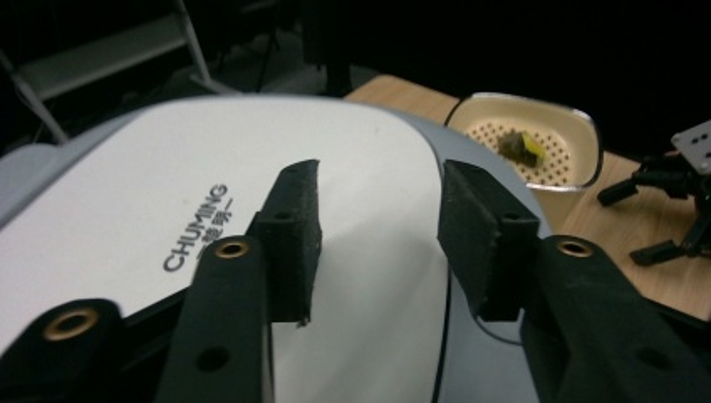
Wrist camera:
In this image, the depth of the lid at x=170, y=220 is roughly 124 mm.
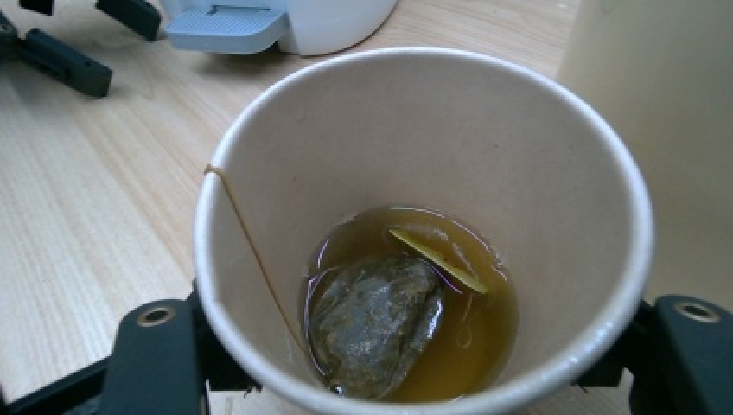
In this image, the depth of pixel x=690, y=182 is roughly 97 mm.
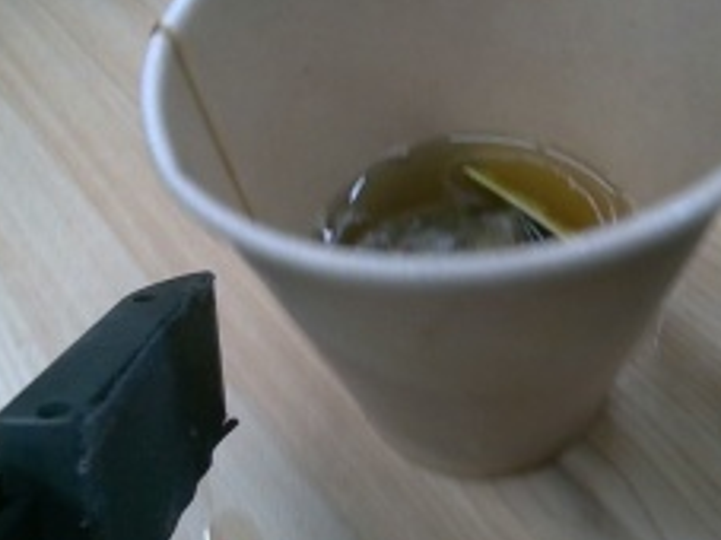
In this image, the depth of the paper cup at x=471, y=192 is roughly 127 mm.
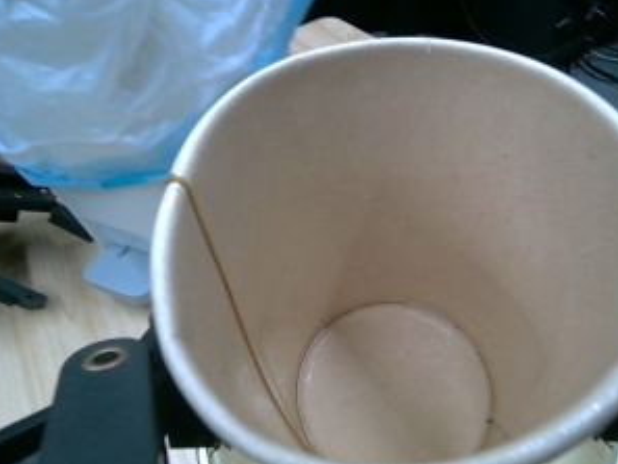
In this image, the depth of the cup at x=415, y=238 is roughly 154 mm.
